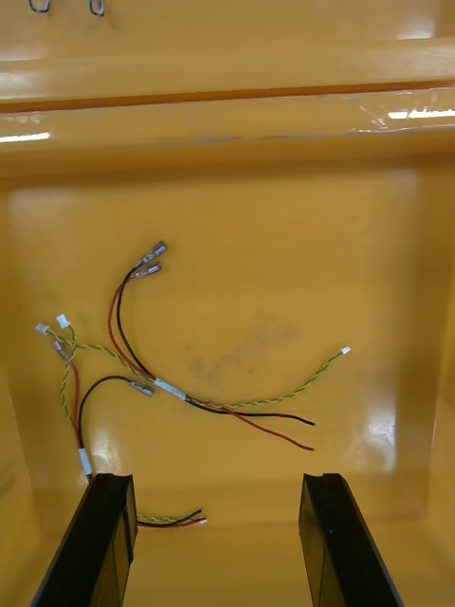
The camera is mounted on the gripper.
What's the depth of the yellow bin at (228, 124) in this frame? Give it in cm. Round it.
15 cm
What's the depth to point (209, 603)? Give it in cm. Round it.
24 cm
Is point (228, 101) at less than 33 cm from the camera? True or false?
true
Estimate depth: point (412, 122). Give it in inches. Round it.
6 in
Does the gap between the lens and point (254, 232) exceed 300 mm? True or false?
false
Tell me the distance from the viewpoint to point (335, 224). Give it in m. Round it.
0.23 m
